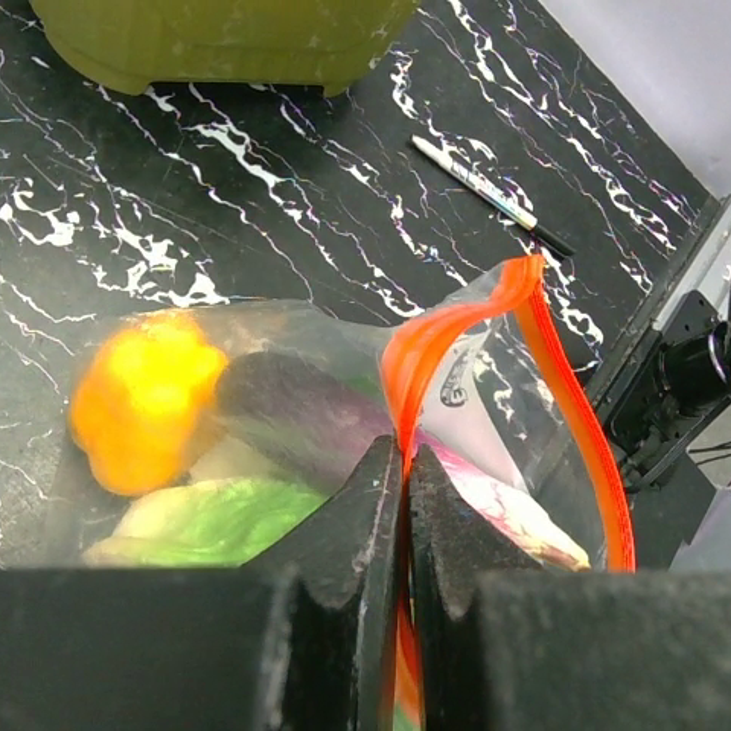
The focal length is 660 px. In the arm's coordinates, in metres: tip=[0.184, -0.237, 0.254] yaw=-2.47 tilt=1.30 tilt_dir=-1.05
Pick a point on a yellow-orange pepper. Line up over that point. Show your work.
Yellow-orange pepper: pixel (143, 392)
Where the gripper would land: (191, 558)
Error right in the image ≈ -0.044 m
Error up in the image ≈ 0.058 m
Image right, in the arm's axes = (cos(yaw), sin(yaw)) = (cos(-2.47), sin(-2.47)) = (-0.783, -0.622)
Image up, in the arm's axes = (-sin(yaw), cos(yaw)) = (0.622, -0.783)
Move = error right * image right + error up * image up = -0.044 * (-0.783, -0.622) + 0.058 * (0.622, -0.783) = (0.071, -0.018) m
Target = tip + move = (0.184, -0.237) + (0.071, -0.018) = (0.255, -0.255) m
Length of the move = sqrt(0.071^2 + (-0.018)^2) = 0.073 m
Already lined up (within 0.02 m)? 0.073 >= 0.02, so no
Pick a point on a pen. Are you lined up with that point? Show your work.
Pen: pixel (466, 175)
Where the gripper would land: (191, 558)
Error right in the image ≈ 0.173 m
Error up in the image ≈ 0.307 m
Image right, in the arm's axes = (cos(yaw), sin(yaw)) = (cos(-2.47), sin(-2.47)) = (-0.783, -0.622)
Image up, in the arm's axes = (-sin(yaw), cos(yaw)) = (0.622, -0.783)
Move = error right * image right + error up * image up = 0.173 * (-0.783, -0.622) + 0.307 * (0.622, -0.783) = (0.055, -0.348) m
Target = tip + move = (0.184, -0.237) + (0.055, -0.348) = (0.239, -0.585) m
Length of the move = sqrt(0.055^2 + (-0.348)^2) = 0.352 m
Lined up (within 0.02 m)? 0.352 >= 0.02, so no
